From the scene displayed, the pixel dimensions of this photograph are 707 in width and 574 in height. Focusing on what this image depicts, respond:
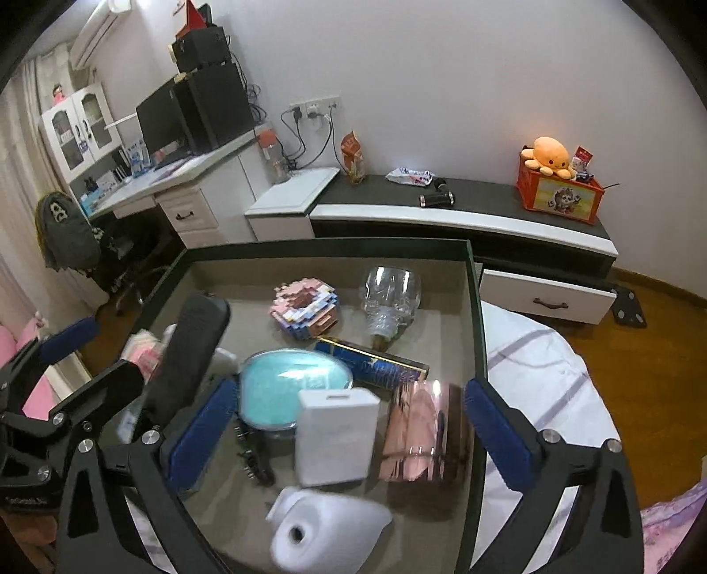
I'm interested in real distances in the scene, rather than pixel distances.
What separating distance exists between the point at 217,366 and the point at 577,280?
1063mm

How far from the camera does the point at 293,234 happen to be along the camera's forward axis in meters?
1.066

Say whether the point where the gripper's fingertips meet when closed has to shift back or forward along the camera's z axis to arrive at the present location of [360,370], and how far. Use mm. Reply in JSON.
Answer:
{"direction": "forward", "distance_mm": 49}

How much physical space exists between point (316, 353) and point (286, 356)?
2.0cm

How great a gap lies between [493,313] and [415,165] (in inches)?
41.46

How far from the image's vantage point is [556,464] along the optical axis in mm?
49

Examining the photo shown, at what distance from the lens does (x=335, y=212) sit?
3.161 ft

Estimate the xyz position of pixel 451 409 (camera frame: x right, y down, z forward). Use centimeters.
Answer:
(5.2, 5.4, 12.4)

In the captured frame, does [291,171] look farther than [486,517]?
Yes

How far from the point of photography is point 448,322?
0.206m

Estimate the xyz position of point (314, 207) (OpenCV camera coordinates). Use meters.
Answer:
(-0.133, -0.369, 1.011)

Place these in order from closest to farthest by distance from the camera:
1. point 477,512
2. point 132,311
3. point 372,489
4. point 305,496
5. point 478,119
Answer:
point 477,512 → point 305,496 → point 372,489 → point 478,119 → point 132,311

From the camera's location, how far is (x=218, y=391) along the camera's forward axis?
0.306 feet

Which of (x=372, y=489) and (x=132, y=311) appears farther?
(x=132, y=311)

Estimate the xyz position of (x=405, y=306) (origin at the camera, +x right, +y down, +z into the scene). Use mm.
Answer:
(43, 3, 202)

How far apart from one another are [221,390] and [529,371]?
0.643ft

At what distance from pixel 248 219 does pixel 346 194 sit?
0.433m

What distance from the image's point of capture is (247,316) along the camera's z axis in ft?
0.818

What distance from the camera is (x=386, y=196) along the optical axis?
97.8 cm

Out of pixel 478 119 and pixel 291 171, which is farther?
pixel 291 171

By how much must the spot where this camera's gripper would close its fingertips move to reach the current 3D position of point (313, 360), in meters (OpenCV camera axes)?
(-0.023, 0.000, 0.038)

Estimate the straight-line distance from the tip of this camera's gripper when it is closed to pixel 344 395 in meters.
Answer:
0.011

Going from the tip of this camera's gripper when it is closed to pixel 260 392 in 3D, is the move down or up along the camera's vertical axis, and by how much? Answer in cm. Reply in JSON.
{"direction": "down", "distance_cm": 1.9}

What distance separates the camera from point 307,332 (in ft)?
0.689

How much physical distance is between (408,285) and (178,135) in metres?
1.544

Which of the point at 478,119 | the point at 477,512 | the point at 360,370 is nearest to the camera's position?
the point at 477,512

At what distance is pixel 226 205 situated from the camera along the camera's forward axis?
37.61 inches
